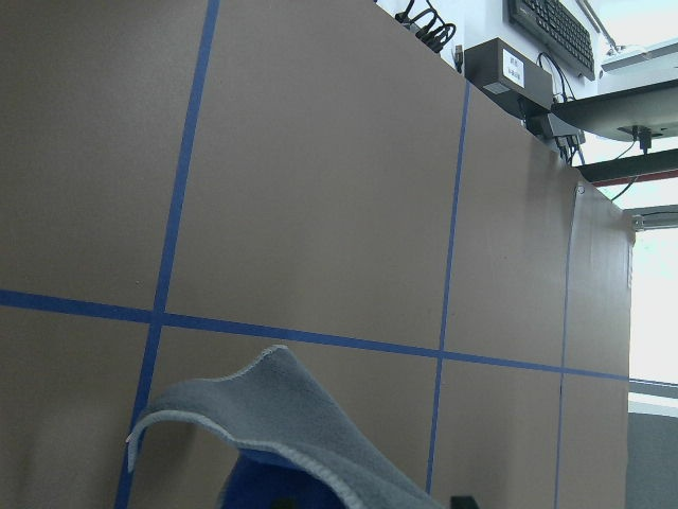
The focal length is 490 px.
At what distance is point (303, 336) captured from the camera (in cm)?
49.3

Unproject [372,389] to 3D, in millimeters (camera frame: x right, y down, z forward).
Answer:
(37, 150, 559)

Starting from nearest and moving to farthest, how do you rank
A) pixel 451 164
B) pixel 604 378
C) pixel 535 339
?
pixel 451 164 < pixel 535 339 < pixel 604 378

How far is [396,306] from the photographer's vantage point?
594 millimetres

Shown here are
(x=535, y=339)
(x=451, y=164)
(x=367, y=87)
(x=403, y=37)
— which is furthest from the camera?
(x=535, y=339)

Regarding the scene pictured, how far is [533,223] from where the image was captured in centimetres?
86.1

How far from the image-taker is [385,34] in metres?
0.597

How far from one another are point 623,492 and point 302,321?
3.499 ft

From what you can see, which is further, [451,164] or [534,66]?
[534,66]

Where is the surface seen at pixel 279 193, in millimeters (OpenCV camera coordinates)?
(-59, -62, 478)

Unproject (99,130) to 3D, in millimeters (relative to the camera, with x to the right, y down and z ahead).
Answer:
(-178, -93, 364)

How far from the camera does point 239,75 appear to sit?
0.451 meters

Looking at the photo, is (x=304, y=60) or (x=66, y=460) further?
(x=304, y=60)

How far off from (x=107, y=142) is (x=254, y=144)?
0.133 meters

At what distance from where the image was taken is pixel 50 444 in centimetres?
33.4

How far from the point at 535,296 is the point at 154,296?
677 mm

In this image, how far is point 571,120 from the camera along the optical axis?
3.038 ft

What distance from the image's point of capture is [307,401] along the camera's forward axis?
0.356 metres

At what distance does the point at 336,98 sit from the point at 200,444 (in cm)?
37.0

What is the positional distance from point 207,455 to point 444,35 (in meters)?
0.664

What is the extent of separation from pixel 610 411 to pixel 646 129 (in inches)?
24.11

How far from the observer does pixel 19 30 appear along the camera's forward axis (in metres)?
0.330
